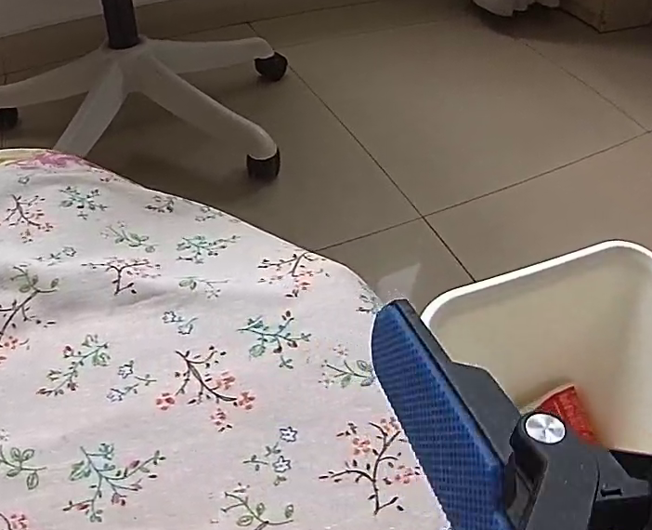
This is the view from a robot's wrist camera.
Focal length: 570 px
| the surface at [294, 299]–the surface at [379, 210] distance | 49.3 centimeters |
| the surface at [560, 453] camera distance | 7.9 centimeters |
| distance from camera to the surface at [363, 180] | 88.6 centimeters |
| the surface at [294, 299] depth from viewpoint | 36.9 centimeters |
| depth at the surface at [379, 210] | 84.1 centimeters |
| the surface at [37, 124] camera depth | 95.2 centimeters |
